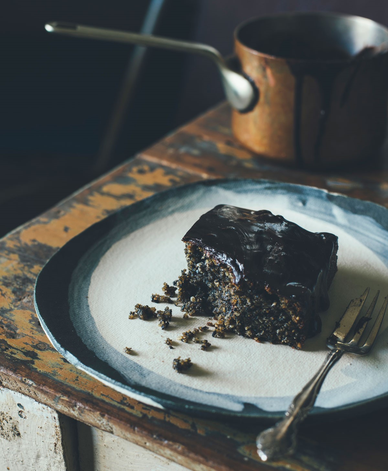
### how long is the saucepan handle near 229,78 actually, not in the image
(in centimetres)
14.8 cm

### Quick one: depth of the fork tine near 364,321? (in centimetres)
36.5 cm

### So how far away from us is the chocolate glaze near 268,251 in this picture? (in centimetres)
36.6 cm

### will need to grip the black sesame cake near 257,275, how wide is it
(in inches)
2.9 in

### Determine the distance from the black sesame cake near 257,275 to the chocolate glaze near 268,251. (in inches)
0.7 in

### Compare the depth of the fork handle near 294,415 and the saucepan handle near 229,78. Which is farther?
The saucepan handle

